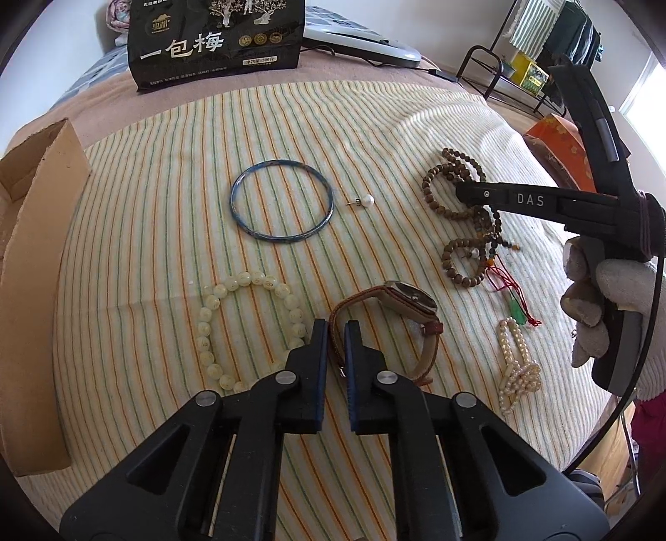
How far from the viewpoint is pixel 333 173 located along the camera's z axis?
0.184m

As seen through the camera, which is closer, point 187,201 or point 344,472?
point 344,472

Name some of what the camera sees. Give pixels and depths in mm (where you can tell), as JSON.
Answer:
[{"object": "black snack bag", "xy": [217, 42]}, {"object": "orange box", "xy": [558, 142]}, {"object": "cardboard box", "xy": [38, 258]}, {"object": "cream bead bracelet", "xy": [205, 332]}, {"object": "wristwatch", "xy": [410, 296], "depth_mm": 135}, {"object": "pearl strand", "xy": [518, 366]}]

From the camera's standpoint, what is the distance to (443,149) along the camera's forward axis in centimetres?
22.5

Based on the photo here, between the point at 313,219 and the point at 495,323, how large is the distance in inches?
5.79

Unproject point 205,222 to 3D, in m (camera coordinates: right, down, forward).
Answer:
(-0.080, -0.025, 0.146)

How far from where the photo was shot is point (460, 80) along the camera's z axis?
1.435m

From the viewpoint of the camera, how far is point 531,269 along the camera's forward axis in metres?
0.185

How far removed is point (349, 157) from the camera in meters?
0.195

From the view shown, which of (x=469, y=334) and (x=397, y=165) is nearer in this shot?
(x=469, y=334)

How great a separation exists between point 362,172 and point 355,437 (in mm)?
178

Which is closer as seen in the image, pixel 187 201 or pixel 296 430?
pixel 296 430

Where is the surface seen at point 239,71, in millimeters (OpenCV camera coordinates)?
(-125, -254, 254)

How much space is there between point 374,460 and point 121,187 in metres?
0.253

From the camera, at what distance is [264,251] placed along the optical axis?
0.475ft

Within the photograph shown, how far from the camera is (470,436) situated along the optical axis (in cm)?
5.0

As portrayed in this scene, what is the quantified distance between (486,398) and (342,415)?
0.312 ft

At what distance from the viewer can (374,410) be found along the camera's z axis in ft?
0.223
